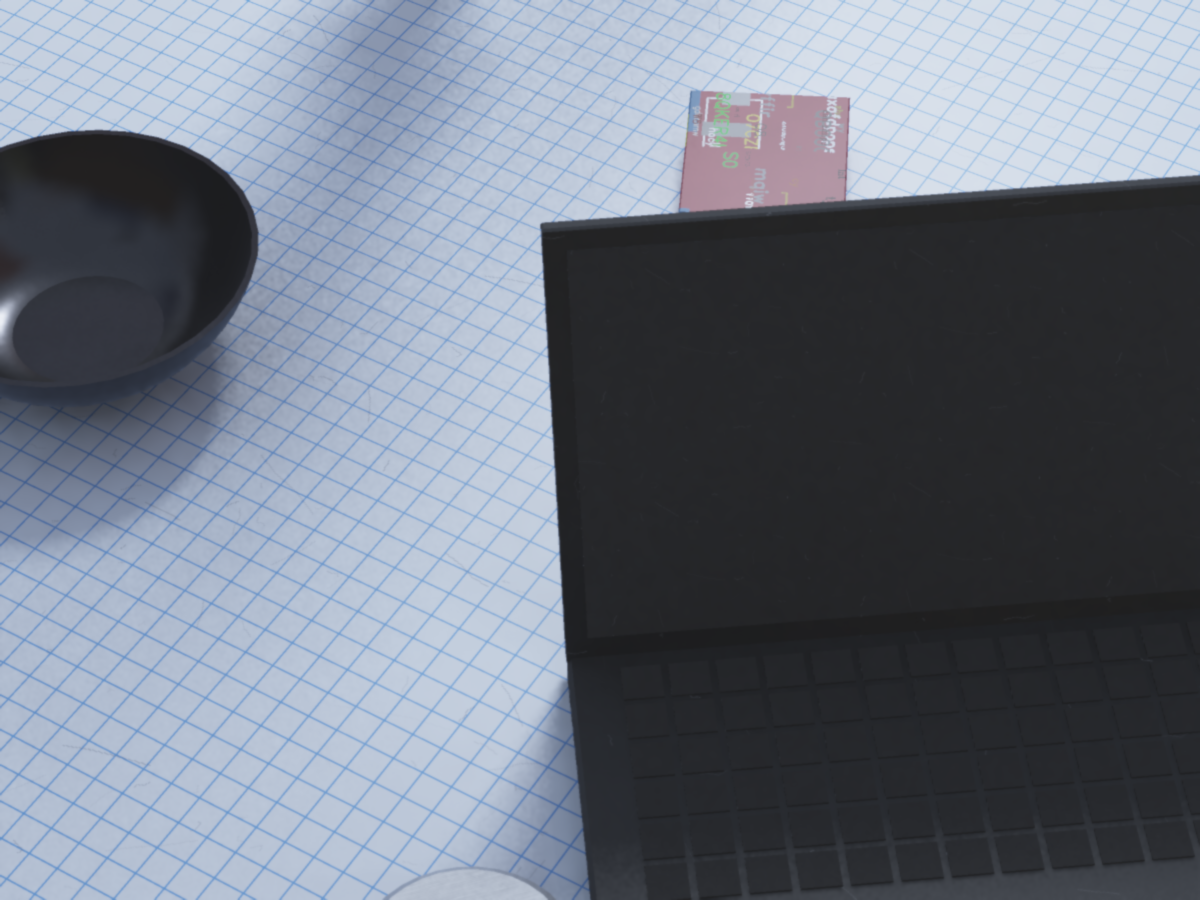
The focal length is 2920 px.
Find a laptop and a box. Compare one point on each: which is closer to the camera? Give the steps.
Laptop: at (884, 544), depth ~ 115.3 cm
Box: at (763, 150), depth ~ 134.7 cm
Compare the depths: 115.3 < 134.7
Answer: laptop
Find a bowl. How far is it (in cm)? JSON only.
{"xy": [114, 263], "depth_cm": 133.4}
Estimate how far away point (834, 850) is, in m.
1.101
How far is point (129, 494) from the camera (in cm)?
124.5
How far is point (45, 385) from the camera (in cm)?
121.9
